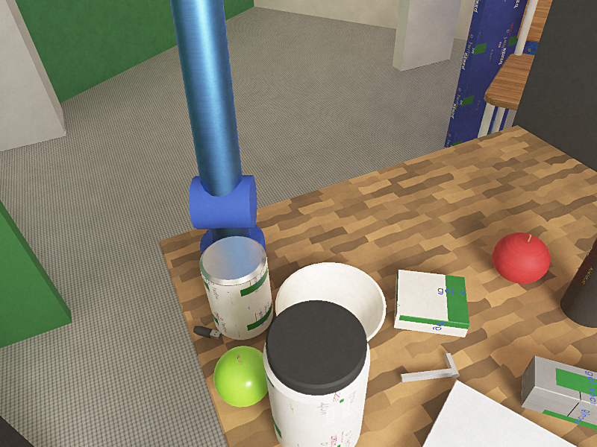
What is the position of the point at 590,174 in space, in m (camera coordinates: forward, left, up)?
(0.754, -0.494, 0.083)

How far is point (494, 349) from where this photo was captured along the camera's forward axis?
0.517 metres

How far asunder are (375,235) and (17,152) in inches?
84.93

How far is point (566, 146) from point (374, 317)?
0.528 meters

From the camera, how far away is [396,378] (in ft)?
1.624

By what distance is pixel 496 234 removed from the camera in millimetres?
657

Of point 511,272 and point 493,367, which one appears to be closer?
point 493,367

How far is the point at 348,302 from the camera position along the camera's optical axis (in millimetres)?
569

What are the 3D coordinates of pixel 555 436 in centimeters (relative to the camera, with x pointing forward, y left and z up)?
(42.5, -24.5, -20.3)

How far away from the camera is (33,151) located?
217.9 centimetres

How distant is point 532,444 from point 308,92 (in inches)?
91.66

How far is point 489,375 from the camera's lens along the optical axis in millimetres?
494

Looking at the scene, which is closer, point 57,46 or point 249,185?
point 249,185

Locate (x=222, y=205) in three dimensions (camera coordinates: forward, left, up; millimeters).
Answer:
(541, 92, 21)

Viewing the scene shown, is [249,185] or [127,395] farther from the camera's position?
[127,395]

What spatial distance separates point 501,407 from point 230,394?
0.890 feet

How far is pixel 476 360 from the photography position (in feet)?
1.667

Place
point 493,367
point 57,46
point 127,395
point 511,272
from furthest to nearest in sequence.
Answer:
point 57,46 → point 127,395 → point 511,272 → point 493,367

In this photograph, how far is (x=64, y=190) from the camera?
193.7cm

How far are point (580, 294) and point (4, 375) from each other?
1451 millimetres

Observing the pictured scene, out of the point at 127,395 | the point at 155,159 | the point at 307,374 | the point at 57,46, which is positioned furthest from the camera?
the point at 57,46

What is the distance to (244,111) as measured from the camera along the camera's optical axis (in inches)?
94.59

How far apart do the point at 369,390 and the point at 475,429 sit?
11.1 centimetres
